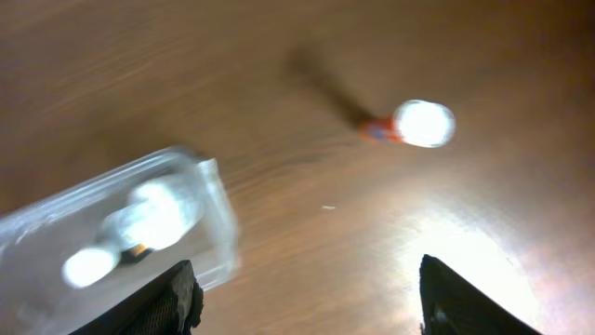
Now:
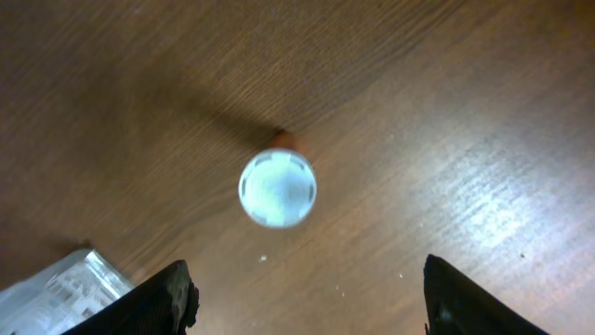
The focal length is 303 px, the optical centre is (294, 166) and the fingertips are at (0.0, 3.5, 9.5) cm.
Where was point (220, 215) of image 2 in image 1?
[310, 164]
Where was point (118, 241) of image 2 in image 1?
[225, 160]
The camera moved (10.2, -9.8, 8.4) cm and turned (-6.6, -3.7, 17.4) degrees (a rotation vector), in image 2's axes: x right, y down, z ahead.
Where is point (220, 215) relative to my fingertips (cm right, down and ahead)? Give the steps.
Match in image 1: (310, 164)
Lens distortion: small
Without the rotation = (310, 164) rotated by (6.6, 3.7, -17.4) degrees = (323, 122)
Disparity in x = 323 - 220 = 103 px
Pixels from centre = 323 - 294 = 29 px
Depth = (focal length * move right - pixels from centre * move ahead) / disparity = (303 * 10.2 - 29 * 8.4) / 103 = (3090.6 - 243.6) / 103 = 2847 / 103 = 27.6 cm
Right of the camera = (x - centre x) * depth / focal length = (220 - 294) * 27.6 / 303 = -6.7 cm
Down from the camera = (y - centre y) * depth / focal length = (215 - 166) * 27.6 / 303 = 4.5 cm
From the fingertips = (right, down, depth) - fingertips = (-6.7, 4.5, 27.6) - (0.0, 3.5, 9.5) = (-6.7, 1.0, 18.1) cm
Between the fingers? no
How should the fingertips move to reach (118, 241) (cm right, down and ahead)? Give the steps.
Match in image 1: (225, 160)
Lens distortion: small
Without the rotation = (225, 160) rotated by (6.6, 3.7, -17.4) degrees = (241, 144)
Disparity in x = 241 - 118 = 123 px
Pixels from centre = 241 - 294 = -53 px
Depth = (focal length * move right - pixels from centre * move ahead) / disparity = (303 * 10.2 - (-53) * 8.4) / 123 = (3090.6 - (-445.2)) / 123 = 3535.8 / 123 = 28.7 cm
Right of the camera ≈ -16.9 cm
Down from the camera ≈ 7.2 cm
From the fingertips = (right, down, depth) - fingertips = (-16.9, 7.2, 28.7) - (0.0, 3.5, 9.5) = (-16.9, 3.7, 19.2) cm
Between the fingers? no
